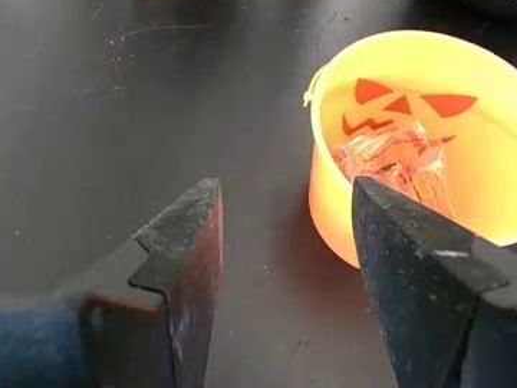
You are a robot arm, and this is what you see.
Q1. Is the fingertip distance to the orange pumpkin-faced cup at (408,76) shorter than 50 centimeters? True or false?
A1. true

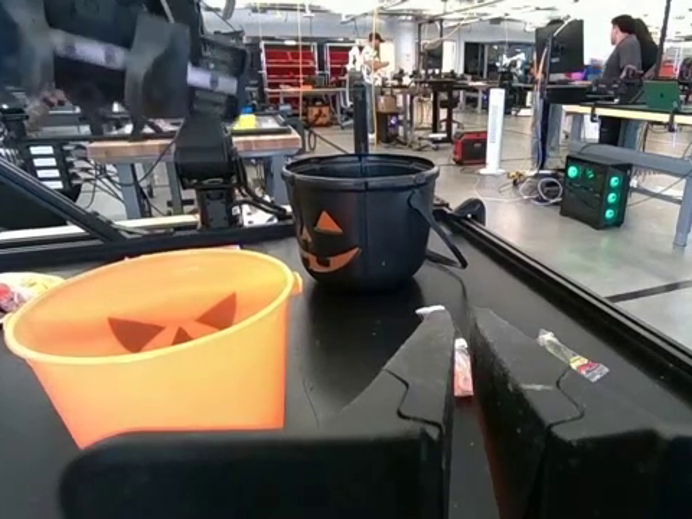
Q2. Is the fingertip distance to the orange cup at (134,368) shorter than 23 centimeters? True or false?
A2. true

